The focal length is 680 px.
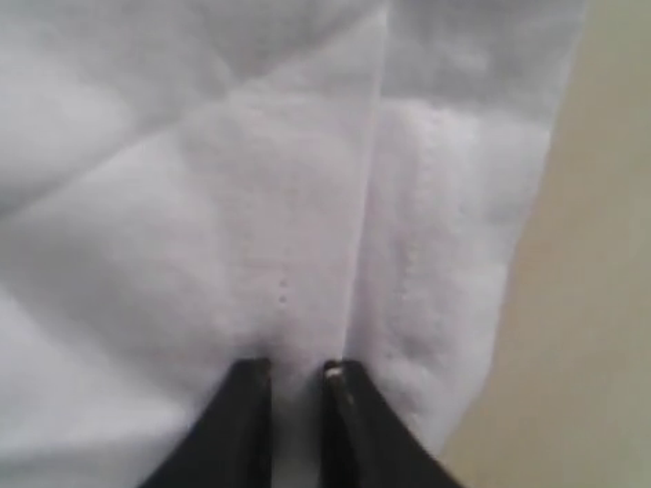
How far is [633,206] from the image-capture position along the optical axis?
0.12 m

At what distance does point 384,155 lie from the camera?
110 millimetres

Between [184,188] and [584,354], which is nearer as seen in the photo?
[184,188]

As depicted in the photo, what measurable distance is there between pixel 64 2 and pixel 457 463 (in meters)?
0.11

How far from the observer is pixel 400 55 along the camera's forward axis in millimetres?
106

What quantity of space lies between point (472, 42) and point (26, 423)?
93 mm

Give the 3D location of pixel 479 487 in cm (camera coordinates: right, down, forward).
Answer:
(3.0, 4.8, 13.6)

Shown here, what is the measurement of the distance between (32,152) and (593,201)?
9.3 cm

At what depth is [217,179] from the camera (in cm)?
10.6

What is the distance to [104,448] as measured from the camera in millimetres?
112

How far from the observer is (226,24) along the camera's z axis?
9.9 centimetres

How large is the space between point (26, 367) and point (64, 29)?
0.05 meters

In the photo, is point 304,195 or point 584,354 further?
point 584,354

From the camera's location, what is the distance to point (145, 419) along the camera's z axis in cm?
11.3

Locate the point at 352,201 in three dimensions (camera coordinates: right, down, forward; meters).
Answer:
(0.004, -0.007, 0.111)

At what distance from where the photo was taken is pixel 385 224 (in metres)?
0.11

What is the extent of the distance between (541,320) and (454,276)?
0.02 meters

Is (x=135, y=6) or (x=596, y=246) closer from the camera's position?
(x=135, y=6)

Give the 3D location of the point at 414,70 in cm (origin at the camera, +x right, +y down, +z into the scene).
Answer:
(1.4, -2.7, 10.7)

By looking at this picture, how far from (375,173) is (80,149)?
4.6 centimetres

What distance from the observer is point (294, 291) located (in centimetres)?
11.2
